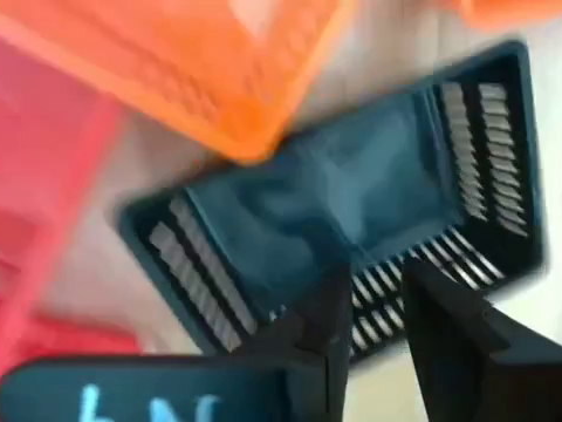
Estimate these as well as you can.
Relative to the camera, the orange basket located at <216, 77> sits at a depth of 16 centimeters.
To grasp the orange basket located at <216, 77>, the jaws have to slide left.
